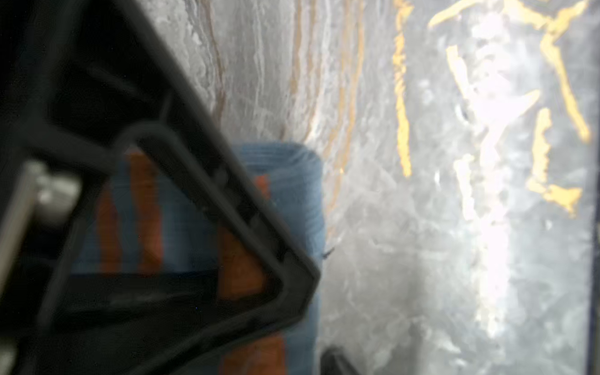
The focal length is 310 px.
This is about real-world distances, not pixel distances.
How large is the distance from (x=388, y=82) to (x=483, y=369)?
0.075 m

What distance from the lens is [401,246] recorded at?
0.091 m

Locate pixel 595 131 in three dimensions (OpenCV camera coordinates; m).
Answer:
(0.063, -0.011, 0.082)

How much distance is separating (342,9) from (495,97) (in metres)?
0.042

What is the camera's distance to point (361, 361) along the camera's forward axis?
0.096 metres

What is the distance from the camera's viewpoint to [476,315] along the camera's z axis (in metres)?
0.090

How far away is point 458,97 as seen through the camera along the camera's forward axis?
85 millimetres

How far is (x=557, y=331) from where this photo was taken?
87 mm

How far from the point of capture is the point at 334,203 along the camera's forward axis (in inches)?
3.63

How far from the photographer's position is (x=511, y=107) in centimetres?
8.3

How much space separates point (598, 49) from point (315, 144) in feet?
0.199

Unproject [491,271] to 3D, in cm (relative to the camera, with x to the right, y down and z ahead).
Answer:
(4.7, 2.0, 8.8)

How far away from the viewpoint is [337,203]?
92 millimetres

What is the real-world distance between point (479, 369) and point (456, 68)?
0.239 feet

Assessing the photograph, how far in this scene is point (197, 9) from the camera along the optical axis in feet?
0.301

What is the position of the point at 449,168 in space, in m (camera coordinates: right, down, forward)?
(0.036, -0.004, 0.087)
